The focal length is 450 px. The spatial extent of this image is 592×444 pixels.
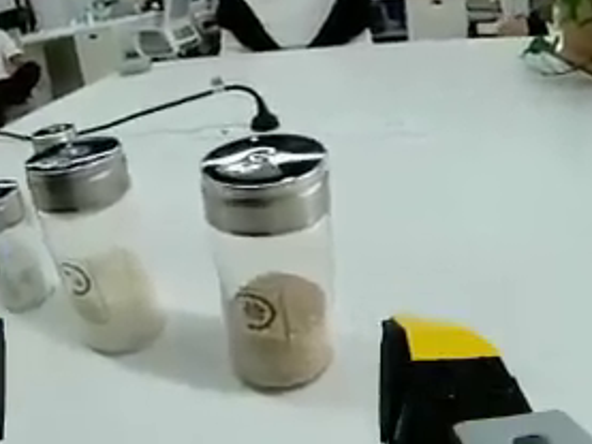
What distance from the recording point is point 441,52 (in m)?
0.88

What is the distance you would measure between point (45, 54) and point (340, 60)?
333.9 cm

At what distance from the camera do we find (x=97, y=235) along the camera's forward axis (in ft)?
0.68

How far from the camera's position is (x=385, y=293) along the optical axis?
285 millimetres

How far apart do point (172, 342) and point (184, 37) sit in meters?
3.21

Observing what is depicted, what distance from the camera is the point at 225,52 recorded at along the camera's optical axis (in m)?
1.24

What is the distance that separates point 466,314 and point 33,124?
2.525ft

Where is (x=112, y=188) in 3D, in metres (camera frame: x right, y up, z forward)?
(-0.089, 0.015, 0.207)

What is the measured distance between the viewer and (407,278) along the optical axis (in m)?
0.29

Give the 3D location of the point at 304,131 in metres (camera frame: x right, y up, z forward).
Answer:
(0.011, 0.111, 0.550)

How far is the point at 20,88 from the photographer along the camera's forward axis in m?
2.03

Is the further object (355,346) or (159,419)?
(355,346)

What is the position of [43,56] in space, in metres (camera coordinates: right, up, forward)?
(-2.123, 1.366, 3.206)

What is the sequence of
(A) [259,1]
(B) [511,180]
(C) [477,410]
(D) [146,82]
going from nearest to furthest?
(C) [477,410] < (B) [511,180] < (D) [146,82] < (A) [259,1]

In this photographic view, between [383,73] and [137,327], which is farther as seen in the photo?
[383,73]

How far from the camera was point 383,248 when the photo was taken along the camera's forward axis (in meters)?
0.33

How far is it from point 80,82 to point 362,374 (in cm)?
371.3

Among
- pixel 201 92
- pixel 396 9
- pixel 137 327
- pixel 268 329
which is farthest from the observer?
pixel 396 9

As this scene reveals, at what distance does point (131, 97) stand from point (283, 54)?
0.40m

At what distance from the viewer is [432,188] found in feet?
1.29

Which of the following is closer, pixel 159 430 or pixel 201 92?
pixel 159 430

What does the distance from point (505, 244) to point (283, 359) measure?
191mm

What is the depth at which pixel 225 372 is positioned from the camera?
0.779 ft
